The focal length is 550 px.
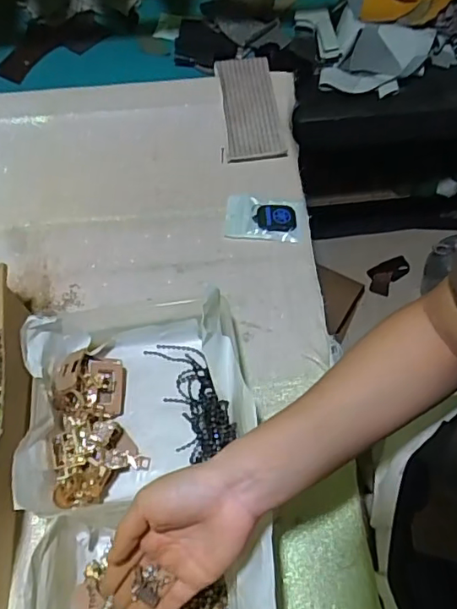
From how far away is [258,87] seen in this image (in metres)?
0.765

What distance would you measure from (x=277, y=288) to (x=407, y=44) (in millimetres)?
565

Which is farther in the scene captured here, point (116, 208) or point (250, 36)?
point (250, 36)

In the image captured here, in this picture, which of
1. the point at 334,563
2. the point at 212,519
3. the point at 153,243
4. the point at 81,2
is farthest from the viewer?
the point at 81,2

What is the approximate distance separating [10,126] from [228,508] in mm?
630

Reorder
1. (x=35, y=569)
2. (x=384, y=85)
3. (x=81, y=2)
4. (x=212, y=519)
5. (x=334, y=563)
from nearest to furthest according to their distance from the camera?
(x=212, y=519), (x=35, y=569), (x=334, y=563), (x=384, y=85), (x=81, y=2)

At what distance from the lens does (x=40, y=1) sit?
1.073 m

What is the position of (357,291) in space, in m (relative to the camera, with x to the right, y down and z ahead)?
(0.320, -0.033, 1.340)

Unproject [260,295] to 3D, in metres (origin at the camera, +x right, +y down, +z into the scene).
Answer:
(0.038, -0.010, 0.638)

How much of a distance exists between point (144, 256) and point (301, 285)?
19.6 cm

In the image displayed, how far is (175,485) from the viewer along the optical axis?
0.370 meters

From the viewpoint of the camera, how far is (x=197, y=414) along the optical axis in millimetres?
560

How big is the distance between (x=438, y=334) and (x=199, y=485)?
196 millimetres

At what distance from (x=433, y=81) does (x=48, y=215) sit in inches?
27.05

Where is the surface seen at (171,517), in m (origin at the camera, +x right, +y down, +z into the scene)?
(-0.038, 0.142, 0.370)

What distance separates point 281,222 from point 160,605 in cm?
43.8

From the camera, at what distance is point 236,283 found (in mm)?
643

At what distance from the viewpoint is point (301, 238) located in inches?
26.37

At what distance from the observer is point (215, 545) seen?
36.7 centimetres

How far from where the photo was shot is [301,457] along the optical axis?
37.7 centimetres

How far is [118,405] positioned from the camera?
0.562 meters

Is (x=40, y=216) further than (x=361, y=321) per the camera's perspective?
No

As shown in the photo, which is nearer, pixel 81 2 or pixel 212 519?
pixel 212 519
